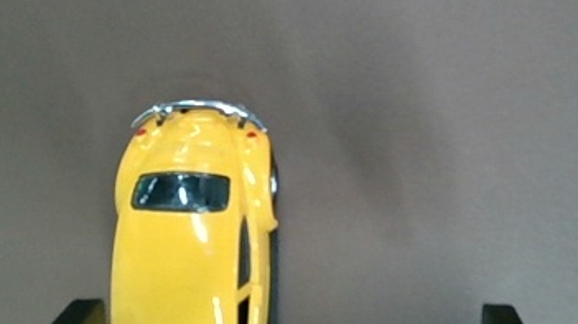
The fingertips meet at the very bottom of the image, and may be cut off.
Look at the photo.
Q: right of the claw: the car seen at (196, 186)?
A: no
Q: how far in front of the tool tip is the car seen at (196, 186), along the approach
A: 0.3 in
